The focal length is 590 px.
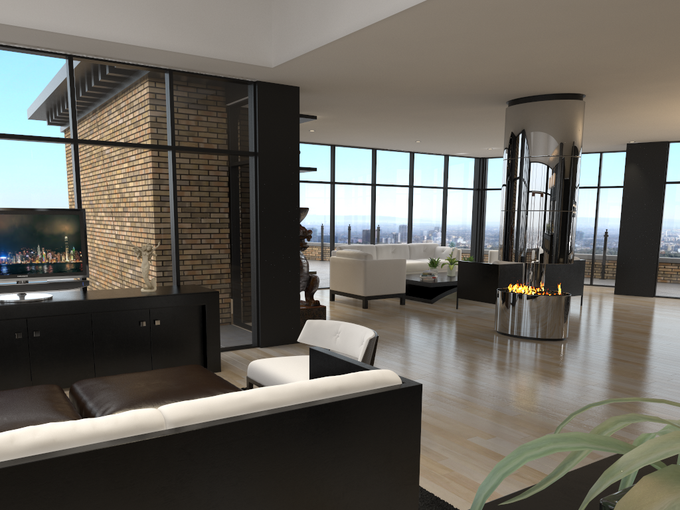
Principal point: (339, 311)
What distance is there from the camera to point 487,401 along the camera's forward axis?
4.55 m

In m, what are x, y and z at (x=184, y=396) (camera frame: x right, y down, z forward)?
(-0.82, 0.45, 3.09)

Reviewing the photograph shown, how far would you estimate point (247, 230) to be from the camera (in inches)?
241

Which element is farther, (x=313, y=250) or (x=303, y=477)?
(x=313, y=250)

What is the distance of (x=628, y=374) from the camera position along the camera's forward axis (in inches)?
212

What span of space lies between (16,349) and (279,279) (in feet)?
8.74

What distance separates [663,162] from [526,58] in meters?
6.69

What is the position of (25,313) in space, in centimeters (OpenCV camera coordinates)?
(-235, 1, 438)

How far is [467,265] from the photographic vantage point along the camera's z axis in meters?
8.80

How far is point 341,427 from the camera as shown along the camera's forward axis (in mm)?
2155

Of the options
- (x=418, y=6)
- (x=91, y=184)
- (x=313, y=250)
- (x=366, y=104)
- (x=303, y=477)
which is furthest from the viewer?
(x=313, y=250)

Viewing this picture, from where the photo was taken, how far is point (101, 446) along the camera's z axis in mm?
1693

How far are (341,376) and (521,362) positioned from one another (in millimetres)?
3927

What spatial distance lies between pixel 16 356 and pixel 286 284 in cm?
275

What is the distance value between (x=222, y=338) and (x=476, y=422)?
304 cm

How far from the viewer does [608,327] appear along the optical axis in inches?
303

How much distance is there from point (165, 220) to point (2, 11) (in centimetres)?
207

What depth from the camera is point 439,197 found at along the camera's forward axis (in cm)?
1284

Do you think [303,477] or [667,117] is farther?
[667,117]

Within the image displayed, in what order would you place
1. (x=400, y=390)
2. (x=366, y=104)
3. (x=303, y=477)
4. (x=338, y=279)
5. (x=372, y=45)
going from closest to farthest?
(x=303, y=477) < (x=400, y=390) < (x=372, y=45) < (x=366, y=104) < (x=338, y=279)

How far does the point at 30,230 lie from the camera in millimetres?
4589

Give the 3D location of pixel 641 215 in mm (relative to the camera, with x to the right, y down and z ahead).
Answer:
(5409, -1719, 10529)

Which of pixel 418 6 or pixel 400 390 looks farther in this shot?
pixel 418 6
